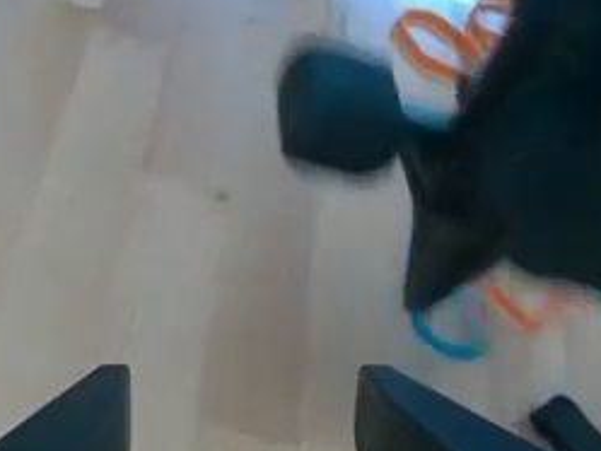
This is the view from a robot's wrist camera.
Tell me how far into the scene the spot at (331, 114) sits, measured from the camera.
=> approximately 0.285 metres
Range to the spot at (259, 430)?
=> approximately 0.337 metres
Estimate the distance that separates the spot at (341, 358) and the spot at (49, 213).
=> approximately 0.155 metres
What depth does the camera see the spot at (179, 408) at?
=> approximately 0.328 metres
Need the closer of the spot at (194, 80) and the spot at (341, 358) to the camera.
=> the spot at (341, 358)
